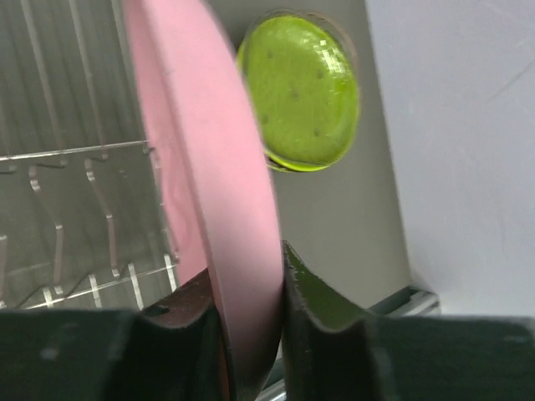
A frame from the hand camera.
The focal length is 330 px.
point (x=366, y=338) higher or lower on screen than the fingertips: lower
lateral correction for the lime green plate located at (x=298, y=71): right
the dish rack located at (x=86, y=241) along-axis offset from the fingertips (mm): 72
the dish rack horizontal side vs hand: left
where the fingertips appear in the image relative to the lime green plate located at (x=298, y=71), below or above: below
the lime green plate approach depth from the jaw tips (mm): 236
